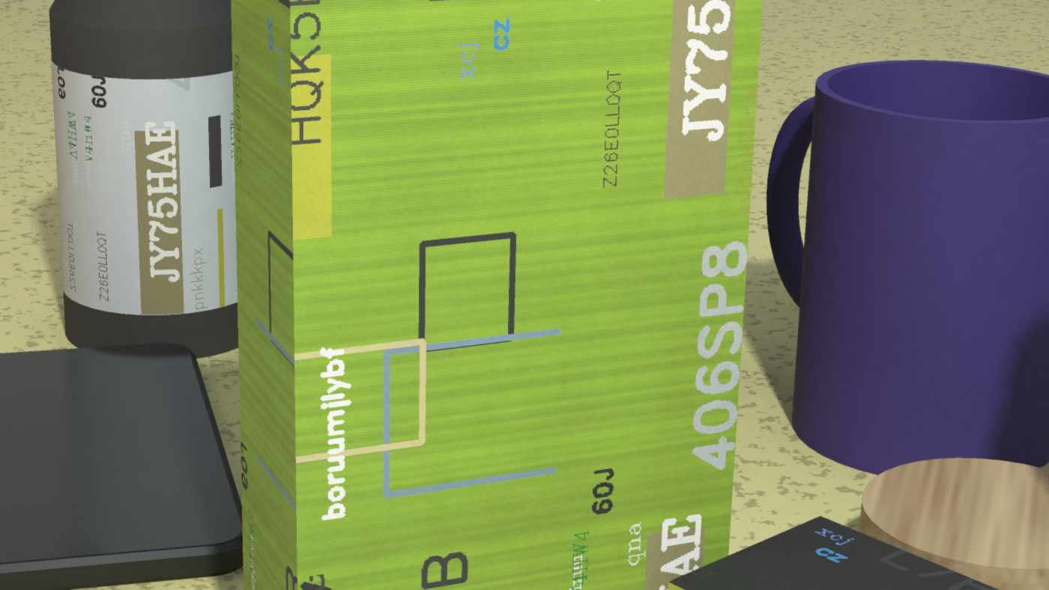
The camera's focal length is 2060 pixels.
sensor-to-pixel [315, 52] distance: 35.8 centimetres
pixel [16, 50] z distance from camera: 103.1 centimetres
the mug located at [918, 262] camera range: 53.3 centimetres
